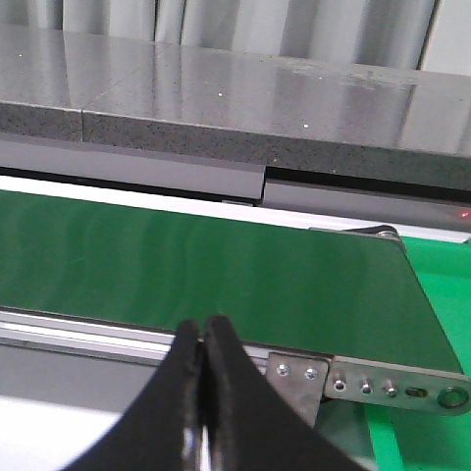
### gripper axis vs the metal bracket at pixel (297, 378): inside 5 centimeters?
No.

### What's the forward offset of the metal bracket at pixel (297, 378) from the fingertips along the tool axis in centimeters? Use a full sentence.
Along the gripper's pointing direction, the metal bracket at pixel (297, 378) lies ahead of the fingertips by 13.1 centimeters.

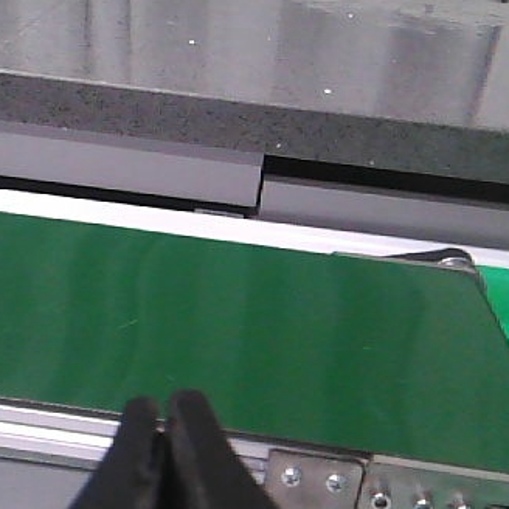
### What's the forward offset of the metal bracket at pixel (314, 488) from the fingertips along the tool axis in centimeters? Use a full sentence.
Along the gripper's pointing direction, the metal bracket at pixel (314, 488) lies ahead of the fingertips by 13.1 centimeters.

